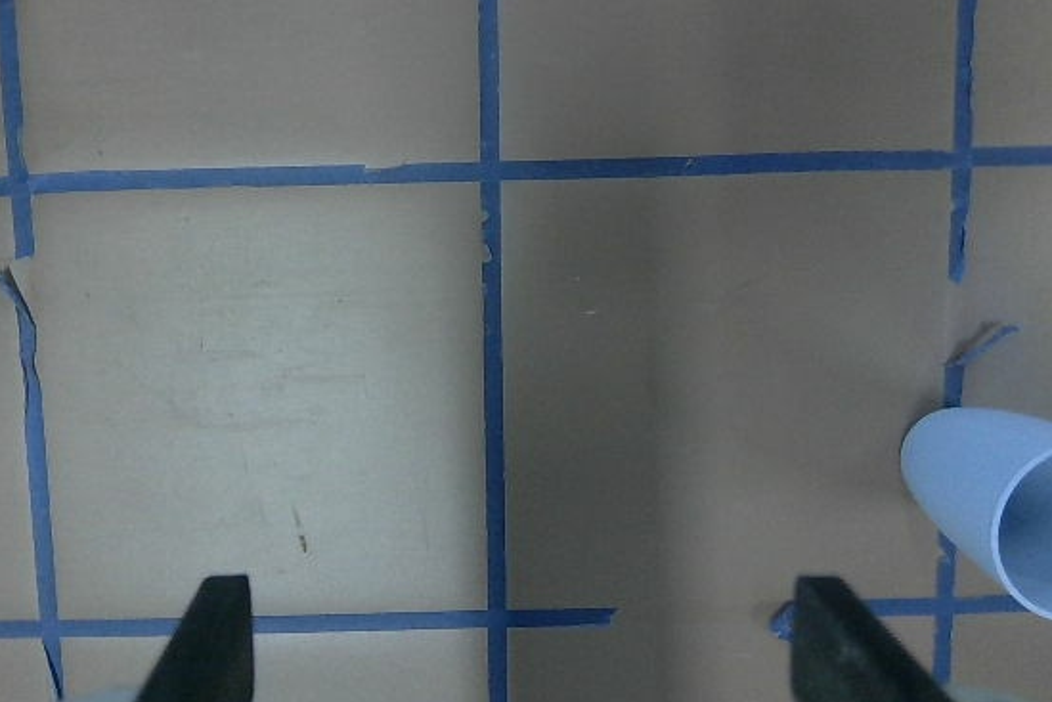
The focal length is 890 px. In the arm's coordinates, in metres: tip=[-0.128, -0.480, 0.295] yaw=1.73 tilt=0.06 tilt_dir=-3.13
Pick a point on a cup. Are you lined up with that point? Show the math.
Cup: at (974, 465)
Where the gripper would land: (471, 358)
Error right in the picture ≈ 0.224 m
Error up in the picture ≈ -0.045 m
Picture right, in the arm's axes = (cos(yaw), sin(yaw)) = (cos(1.73), sin(1.73)) = (-0.159, 0.987)
Picture up, in the arm's axes = (-sin(yaw), cos(yaw)) = (-0.987, -0.159)
Move = error right * picture right + error up * picture up = 0.224 * (-0.159, 0.987) + (-0.045) * (-0.987, -0.159) = (0.009, 0.228) m
Target = tip + move = (-0.128, -0.480) + (0.009, 0.228) = (-0.119, -0.252) m
Length of the move = sqrt(0.009^2 + 0.228^2) = 0.228 m
Lined up (within 0.02 m)? 0.228 >= 0.02, so no
